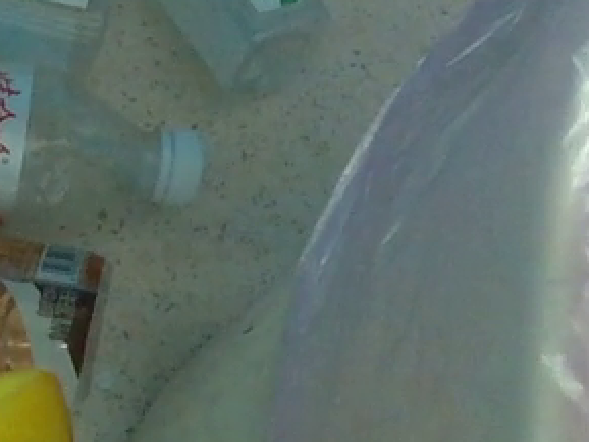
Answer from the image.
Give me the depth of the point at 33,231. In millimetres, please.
around 350 mm
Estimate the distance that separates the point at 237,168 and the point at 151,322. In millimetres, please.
around 86 mm
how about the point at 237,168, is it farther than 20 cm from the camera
yep
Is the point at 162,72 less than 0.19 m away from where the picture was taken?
nope
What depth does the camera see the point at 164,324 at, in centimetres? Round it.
around 37 cm
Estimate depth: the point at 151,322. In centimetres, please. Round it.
around 36 cm
